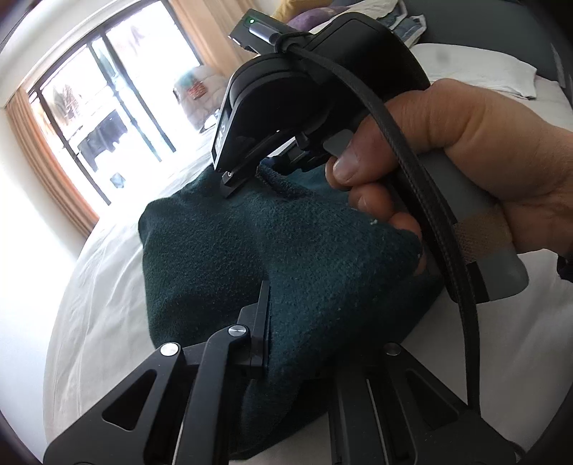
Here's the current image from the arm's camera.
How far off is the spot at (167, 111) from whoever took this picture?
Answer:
2164 mm
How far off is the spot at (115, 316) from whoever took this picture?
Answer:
269 mm
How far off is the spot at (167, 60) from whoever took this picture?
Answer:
1822 mm
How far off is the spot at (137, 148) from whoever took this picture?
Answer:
2176 mm
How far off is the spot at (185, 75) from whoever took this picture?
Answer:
1601 mm
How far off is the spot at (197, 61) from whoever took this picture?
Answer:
1970 mm
